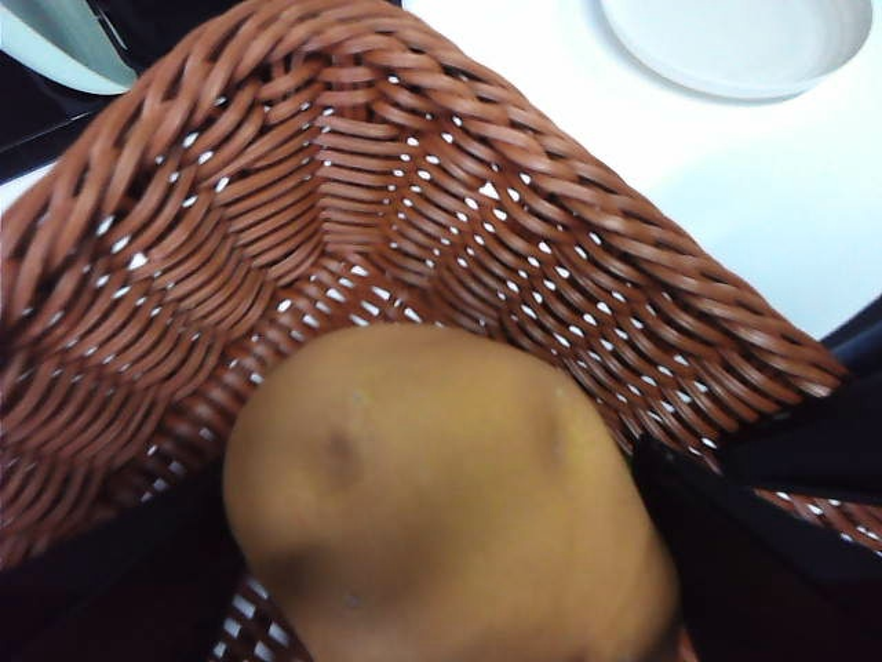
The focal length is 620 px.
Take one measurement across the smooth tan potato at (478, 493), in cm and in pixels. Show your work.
Actual size ~ 6.4 cm
Opposite edges: (223, 493), (638, 493)
Size in pixels = 638 - 223 = 415 px
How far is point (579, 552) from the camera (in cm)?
8.5
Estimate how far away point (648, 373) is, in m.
0.226
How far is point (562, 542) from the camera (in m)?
0.084
